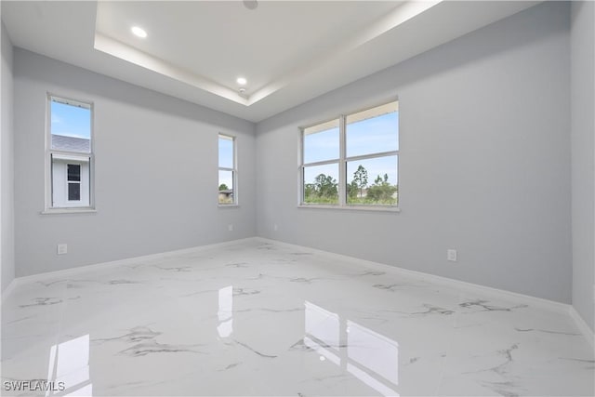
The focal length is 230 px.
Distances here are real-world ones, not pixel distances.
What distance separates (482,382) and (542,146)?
2.10 metres

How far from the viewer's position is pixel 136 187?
362cm

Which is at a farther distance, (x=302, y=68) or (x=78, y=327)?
(x=302, y=68)

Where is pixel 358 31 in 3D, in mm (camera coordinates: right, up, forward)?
(719, 1977, 2727)

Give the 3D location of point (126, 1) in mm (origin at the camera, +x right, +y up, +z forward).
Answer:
(-1719, 1986, 2326)

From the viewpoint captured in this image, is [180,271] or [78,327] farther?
[180,271]

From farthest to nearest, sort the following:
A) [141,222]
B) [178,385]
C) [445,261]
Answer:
[141,222], [445,261], [178,385]

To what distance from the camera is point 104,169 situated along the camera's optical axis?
3.31 m

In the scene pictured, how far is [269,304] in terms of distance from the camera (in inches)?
85.1

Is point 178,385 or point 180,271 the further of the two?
point 180,271

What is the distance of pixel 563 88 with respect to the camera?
2004 mm

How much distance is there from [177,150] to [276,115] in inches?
82.4

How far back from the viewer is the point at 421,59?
2848 millimetres

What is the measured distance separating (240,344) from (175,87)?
12.6ft

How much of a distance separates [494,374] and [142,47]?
15.3 feet

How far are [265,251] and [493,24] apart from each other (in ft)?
14.0

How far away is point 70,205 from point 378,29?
4483mm

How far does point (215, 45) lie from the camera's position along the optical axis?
2998 millimetres

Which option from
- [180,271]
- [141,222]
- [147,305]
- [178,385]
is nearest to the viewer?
[178,385]

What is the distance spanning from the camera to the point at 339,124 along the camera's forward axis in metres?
3.87

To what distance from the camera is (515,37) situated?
2236 millimetres

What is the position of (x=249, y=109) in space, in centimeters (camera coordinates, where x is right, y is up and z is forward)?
(-95, 177, 459)

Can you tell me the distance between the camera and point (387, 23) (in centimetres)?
247
